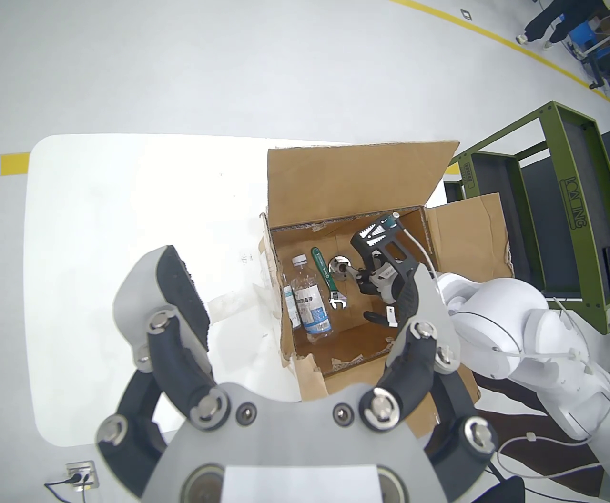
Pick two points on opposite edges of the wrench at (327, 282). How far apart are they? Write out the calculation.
Physical span ≈ 14.8 cm
Endpoints: (311, 251), (342, 308)
Span in pixels = √((342 - 311)² + (308 - 251)²) = 65 px
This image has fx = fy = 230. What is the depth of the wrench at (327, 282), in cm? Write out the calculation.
Distance = focal length × physical span / span in pixels = 230 × 14.8 / 65 = 52.4 cm
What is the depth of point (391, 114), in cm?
145.7
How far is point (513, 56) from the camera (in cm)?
206.3
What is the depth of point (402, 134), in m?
1.460
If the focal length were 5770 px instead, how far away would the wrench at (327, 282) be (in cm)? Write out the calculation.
Distance = focal length × physical span / span in pixels = 5770 × 14.8 / 65 = 1313.8 cm
